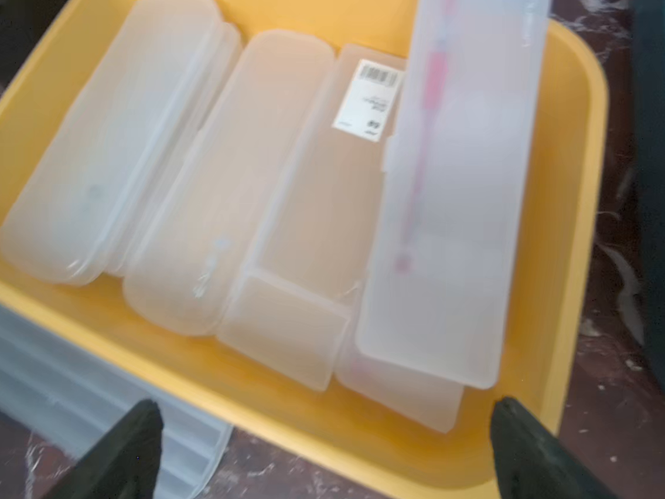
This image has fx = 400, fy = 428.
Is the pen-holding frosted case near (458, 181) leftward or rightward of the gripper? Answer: Right.
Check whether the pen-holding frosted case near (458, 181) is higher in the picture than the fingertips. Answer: Yes.
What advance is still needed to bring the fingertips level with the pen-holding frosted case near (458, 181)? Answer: 0.121 metres.
